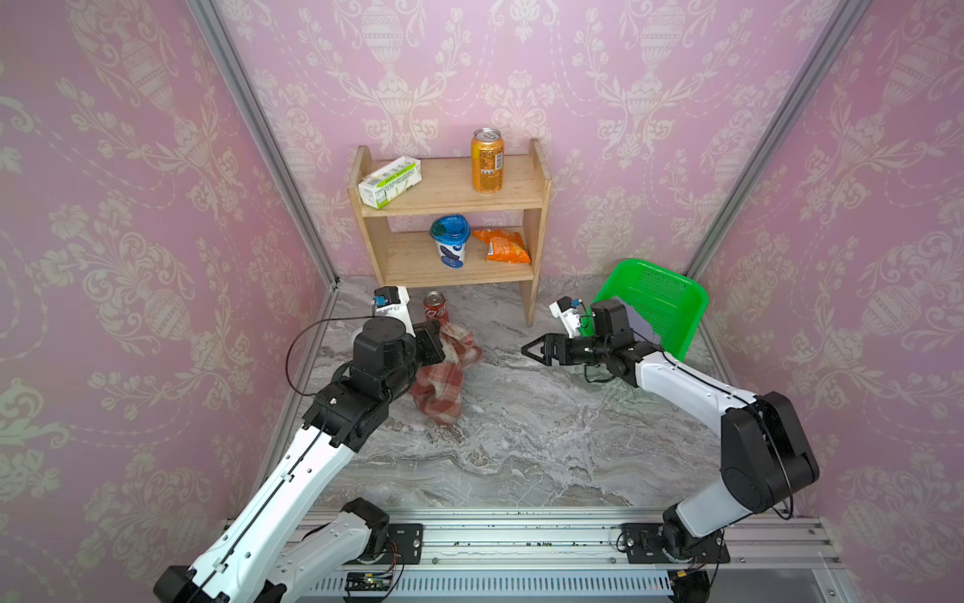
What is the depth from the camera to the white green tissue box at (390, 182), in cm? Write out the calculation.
Edge pixels: (359, 200), (421, 163)
True size ≈ 15.3 cm
Apparent size = √((421 - 359)² + (200 - 163)²) = 72 px
Focal length ≈ 370 px
Depth = focal length · true size / apparent size = 370 · 15.3 / 72 = 78.6 cm
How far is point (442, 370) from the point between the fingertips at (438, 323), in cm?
10.1
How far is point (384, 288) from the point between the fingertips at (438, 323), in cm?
14.8
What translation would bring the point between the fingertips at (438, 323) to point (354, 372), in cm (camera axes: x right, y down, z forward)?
-8.6, 6.2, -19.9
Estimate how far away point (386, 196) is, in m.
0.75
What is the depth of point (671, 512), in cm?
66.8
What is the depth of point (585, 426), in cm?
91.1
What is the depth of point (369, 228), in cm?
79.2
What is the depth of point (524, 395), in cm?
96.2
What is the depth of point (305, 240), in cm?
110.0
